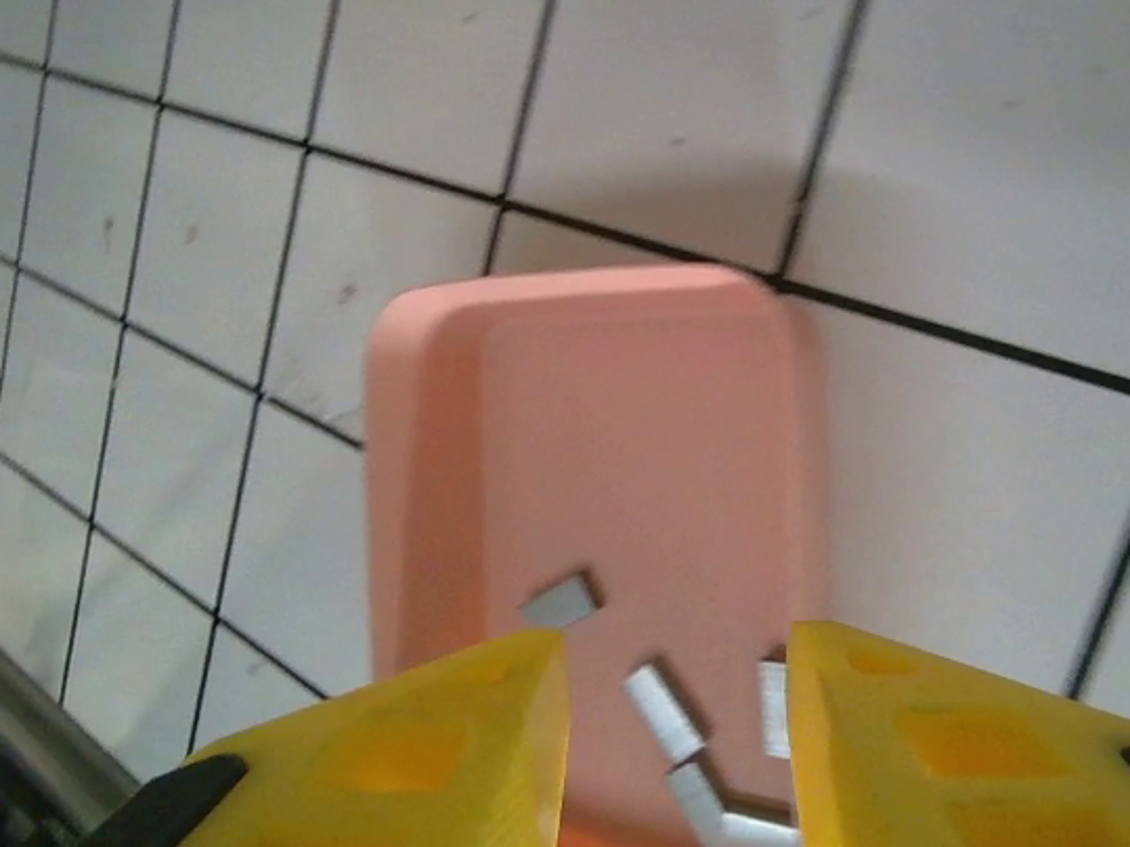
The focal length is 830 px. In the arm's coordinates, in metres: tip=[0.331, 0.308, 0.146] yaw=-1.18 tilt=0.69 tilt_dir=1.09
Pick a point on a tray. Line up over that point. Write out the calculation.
Tray: at (615, 416)
Where the gripper would land: (920, 513)
Error right in the picture: about -0.088 m
Error up in the picture: about 0.027 m
Picture right, in the arm's axes = (cos(yaw), sin(yaw)) = (cos(-1.18), sin(-1.18)) = (0.381, -0.925)
Picture up, in the arm's axes = (-sin(yaw), cos(yaw)) = (0.925, 0.381)
Move = error right * picture right + error up * picture up = -0.088 * (0.381, -0.925) + 0.027 * (0.925, 0.381) = (-0.009, 0.092) m
Target = tip + move = (0.331, 0.308) + (-0.009, 0.092) = (0.322, 0.400) m
Distance to move = sqrt((-0.009)^2 + 0.092^2) = 0.092 m
Lined up before moving (within 0.02 m)? 0.092 >= 0.02, so no
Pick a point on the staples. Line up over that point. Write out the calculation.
Staples: at (665, 713)
Where the gripper would land: (920, 513)
Error right in the picture: about -0.075 m
Error up in the picture: about -0.061 m
Picture right, in the arm's axes = (cos(yaw), sin(yaw)) = (cos(-1.18), sin(-1.18)) = (0.381, -0.925)
Picture up, in the arm's axes = (-sin(yaw), cos(yaw)) = (0.925, 0.381)
Move = error right * picture right + error up * picture up = -0.075 * (0.381, -0.925) + (-0.061) * (0.925, 0.381) = (-0.085, 0.046) m
Target = tip + move = (0.331, 0.308) + (-0.085, 0.046) = (0.246, 0.354) m
Distance to move = sqrt((-0.085)^2 + 0.046^2) = 0.097 m
Lined up before moving (within 0.02 m)? 0.097 >= 0.02, so no
